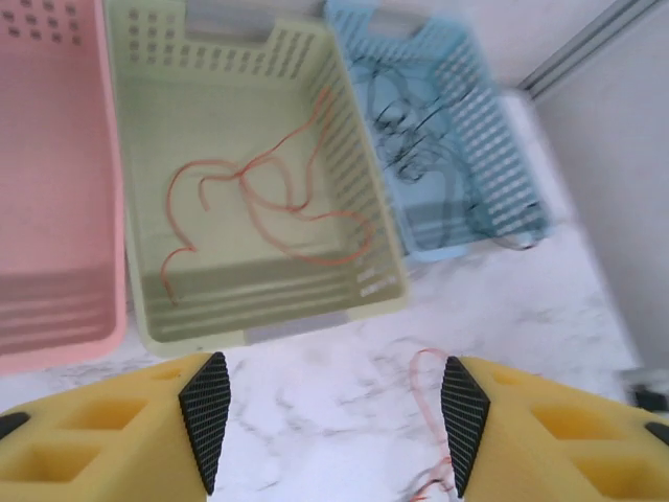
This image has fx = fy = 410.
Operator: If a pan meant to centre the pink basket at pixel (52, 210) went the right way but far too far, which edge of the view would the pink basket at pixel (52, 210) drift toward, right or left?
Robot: right
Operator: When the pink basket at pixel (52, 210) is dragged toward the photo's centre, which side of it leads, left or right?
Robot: right
